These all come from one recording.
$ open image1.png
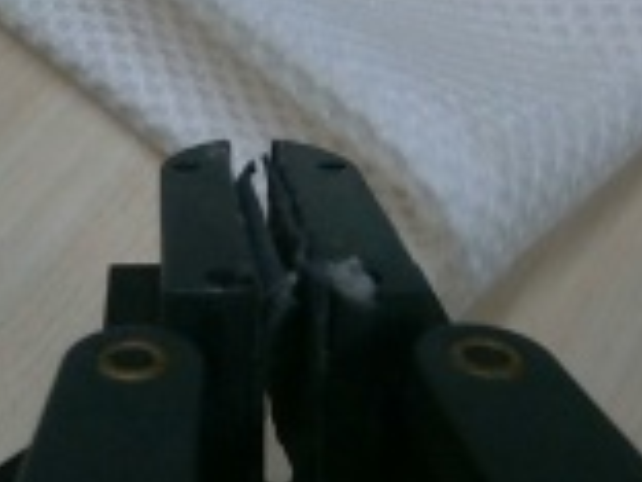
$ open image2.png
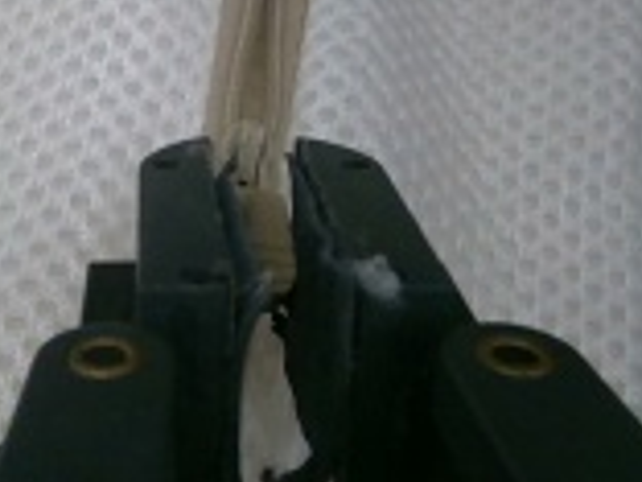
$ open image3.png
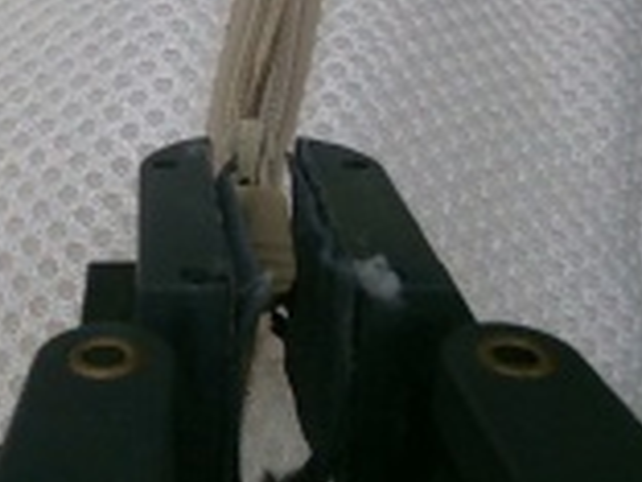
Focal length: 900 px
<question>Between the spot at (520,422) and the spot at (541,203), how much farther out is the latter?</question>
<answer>89 mm behind.</answer>
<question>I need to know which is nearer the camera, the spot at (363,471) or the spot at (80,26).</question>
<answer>Looks like the spot at (363,471).</answer>
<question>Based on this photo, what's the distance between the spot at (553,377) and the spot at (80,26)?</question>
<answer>About 113 mm apart.</answer>
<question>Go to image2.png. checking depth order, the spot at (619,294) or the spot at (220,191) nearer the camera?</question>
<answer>the spot at (220,191)</answer>
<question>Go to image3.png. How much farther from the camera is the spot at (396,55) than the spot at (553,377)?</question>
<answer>The spot at (396,55) is farther by 83 mm.</answer>
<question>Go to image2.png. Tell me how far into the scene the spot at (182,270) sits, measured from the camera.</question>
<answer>Estimated at 79 mm.</answer>
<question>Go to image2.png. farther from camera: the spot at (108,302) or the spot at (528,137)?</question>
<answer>the spot at (528,137)</answer>
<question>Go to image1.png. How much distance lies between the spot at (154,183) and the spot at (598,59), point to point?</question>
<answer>Estimated: 80 mm.</answer>
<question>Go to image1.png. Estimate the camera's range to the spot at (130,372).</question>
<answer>71 mm, roughly.</answer>
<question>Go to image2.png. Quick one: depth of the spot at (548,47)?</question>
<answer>Looks like 151 mm.</answer>
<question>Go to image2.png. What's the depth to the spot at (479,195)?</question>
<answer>That's 135 mm.</answer>
